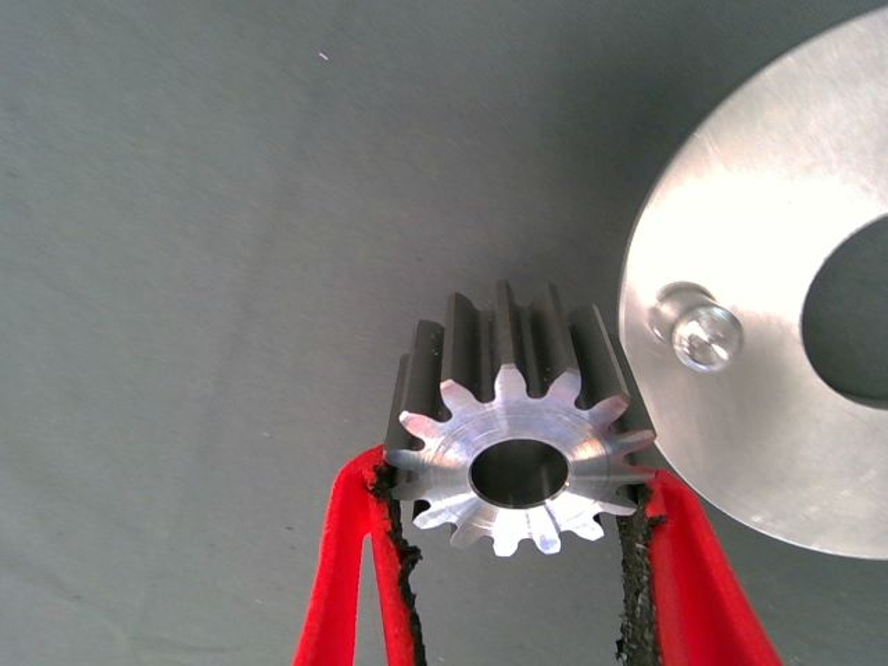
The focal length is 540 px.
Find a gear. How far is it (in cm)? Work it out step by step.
Location: (509, 444)
Endpoints: (507, 555), (536, 298)
Size in the image = √((536 − 507)² + (555 − 298)²) = 259 px
True size ≈ 4.5 cm
Distance = focal length × true size / size in the image = 540 × 4.5 / 259 = 9.4 cm
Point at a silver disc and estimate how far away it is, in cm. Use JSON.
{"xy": [781, 174], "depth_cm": 12.1}
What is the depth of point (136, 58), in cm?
14.3
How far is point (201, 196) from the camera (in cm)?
15.2
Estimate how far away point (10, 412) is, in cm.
18.3
